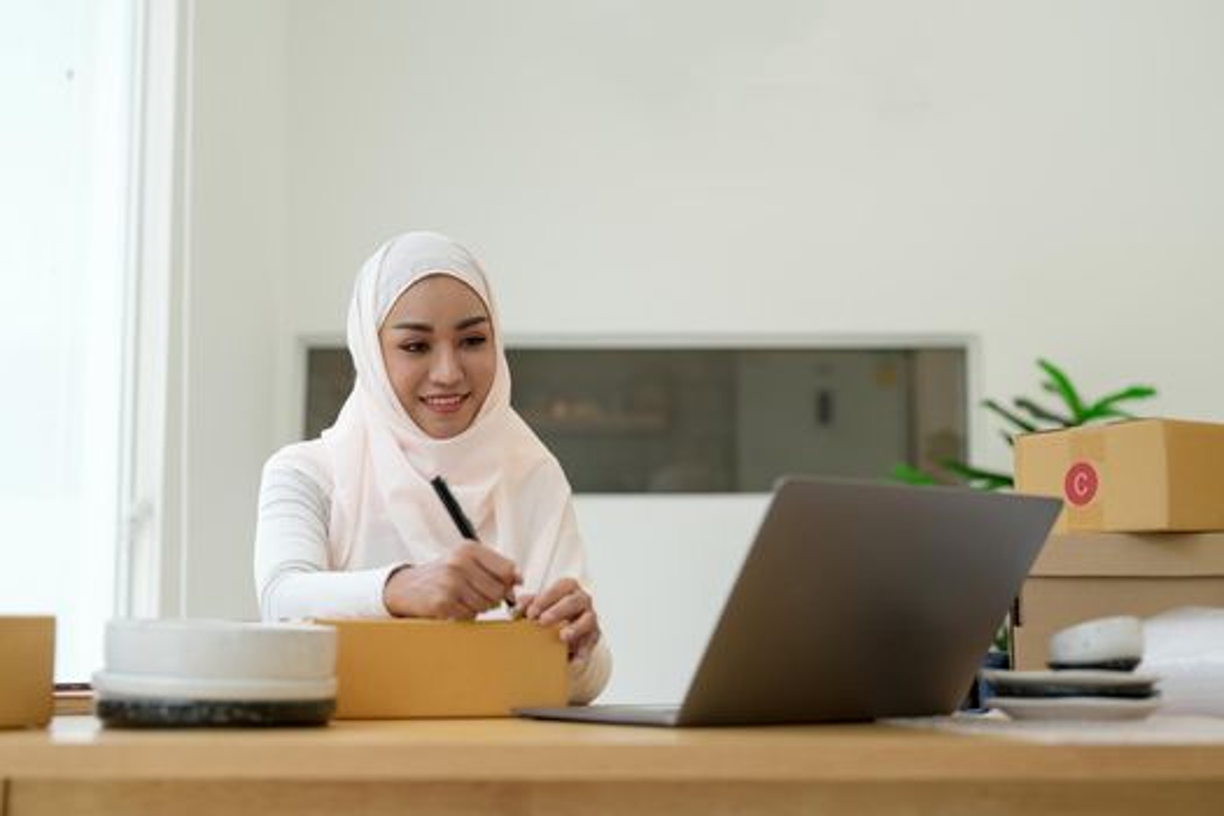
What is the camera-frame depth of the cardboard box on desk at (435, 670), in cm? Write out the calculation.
Opposite edges: (337, 668), (571, 668)
True span across the view ≈ 18.0 cm
Span in the image = 571 − 337 = 234 px
Focal length ≈ 1730 px
Depth = focal length × true span ÷ span in the image = 1730 × 18.0 ÷ 234 = 133.1 cm
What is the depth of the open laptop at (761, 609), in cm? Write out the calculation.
Opposite edges: (592, 538), (1049, 538)
True span across the view ≈ 31.6 cm
Span in the image = 1049 − 592 = 457 px
Depth = focal length × true span ÷ span in the image = 1730 × 31.6 ÷ 457 = 119.6 cm
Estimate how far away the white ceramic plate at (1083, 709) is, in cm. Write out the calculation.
Opposite edges: (992, 709), (1156, 709)
True span across the view ≈ 11.8 cm
Span in the image = 1156 − 992 = 164 px
Depth = focal length × true span ÷ span in the image = 1730 × 11.8 ÷ 164 = 124.5 cm
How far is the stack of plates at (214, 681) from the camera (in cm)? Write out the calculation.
Opposite edges: (94, 675), (336, 673)
True span across the view ≈ 15.3 cm
Span in the image = √((336 − 94)² + (675 − 673)²) = 242 px
Depth = focal length × true span ÷ span in the image = 1730 × 15.3 ÷ 242 = 109.4 cm
